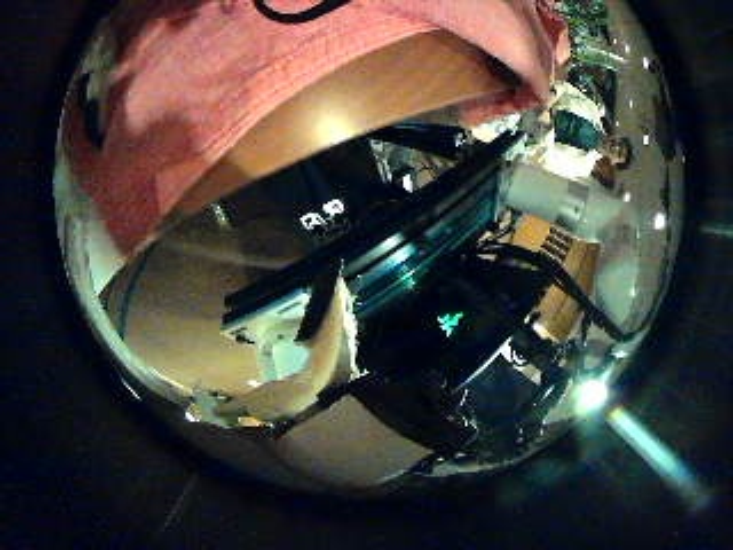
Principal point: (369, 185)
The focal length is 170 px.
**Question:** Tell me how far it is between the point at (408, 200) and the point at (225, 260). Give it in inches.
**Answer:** 41.0 inches

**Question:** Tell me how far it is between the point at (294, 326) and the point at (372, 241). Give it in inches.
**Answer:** 5.2 inches

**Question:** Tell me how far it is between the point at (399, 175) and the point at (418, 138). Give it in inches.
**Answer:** 12.8 inches

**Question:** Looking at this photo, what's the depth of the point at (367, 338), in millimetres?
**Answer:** 237 millimetres

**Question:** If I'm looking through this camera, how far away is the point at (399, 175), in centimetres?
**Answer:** 62.9 centimetres

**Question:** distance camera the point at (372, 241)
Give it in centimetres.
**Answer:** 18.0 centimetres

